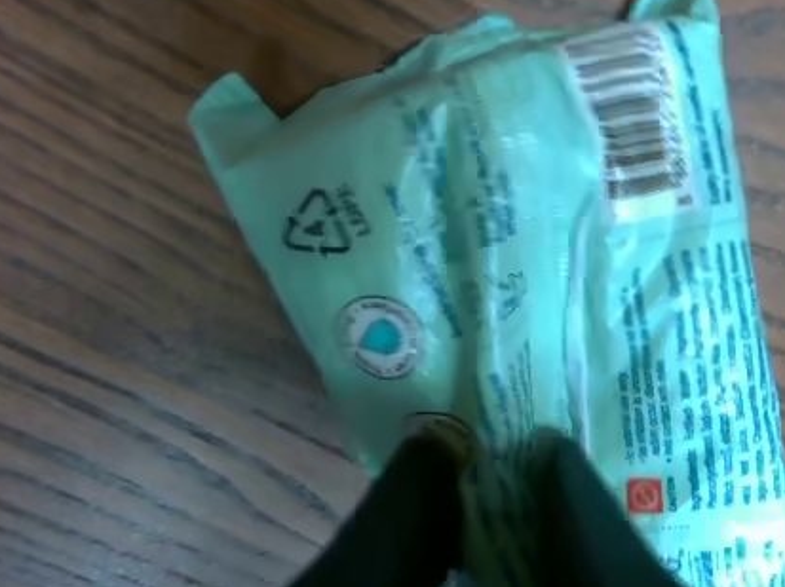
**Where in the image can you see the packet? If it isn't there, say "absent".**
(516, 274)

